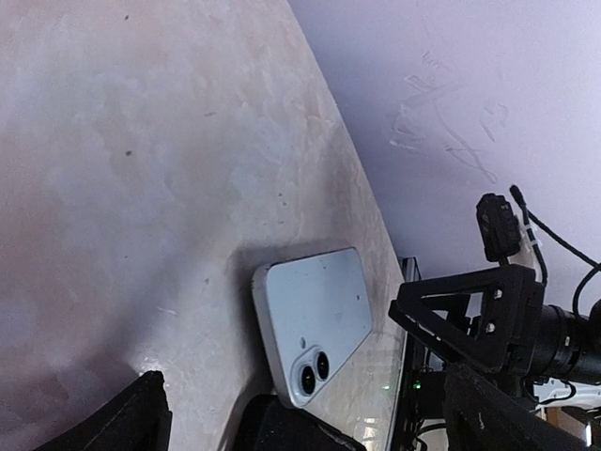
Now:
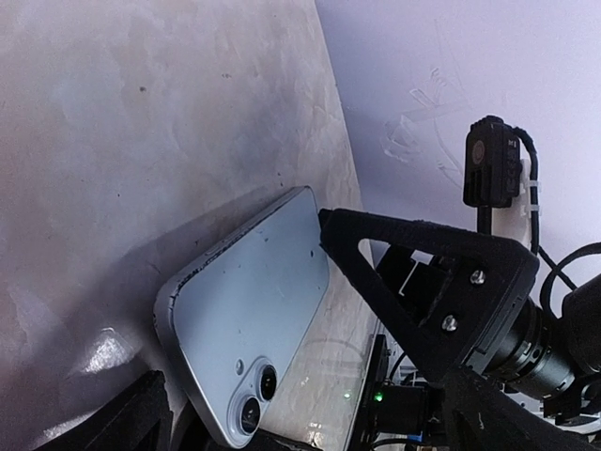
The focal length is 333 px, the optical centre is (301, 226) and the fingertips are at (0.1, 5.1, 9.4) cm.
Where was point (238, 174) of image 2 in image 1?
[239, 206]
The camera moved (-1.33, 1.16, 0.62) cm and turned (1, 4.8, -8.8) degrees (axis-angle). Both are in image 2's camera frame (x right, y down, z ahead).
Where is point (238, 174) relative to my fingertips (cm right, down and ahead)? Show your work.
Same point in image 1: (239, 206)
Lens distortion: small
Corrected for the turn = (239, 206) rotated by (-1, -4.8, 8.8) degrees = (213, 200)
Disparity in y = 200 - 174 = 26 px
Pixels from centre = 200 - 226 = -26 px
Depth = (focal length · move down - pixels from centre · move ahead) / disparity = (333 · 1.16 - (-26) · 0.62) / 26 = (386.28 - (-16.12)) / 26 = 402.4 / 26 = 15.5 cm
Right of the camera = (x - centre x) · depth / focal length = (238 - 301) · 15.5 / 333 = -2.9 cm
Down from the camera = (y - centre y) · depth / focal length = (174 - 226) · 15.5 / 333 = -2.4 cm
Offset = (right, down, depth) - fingertips = (-2.9, -2.4, 15.5) - (0.1, 5.1, 9.4) = (-3.0, -7.5, 6.1) cm
Between the fingers? no
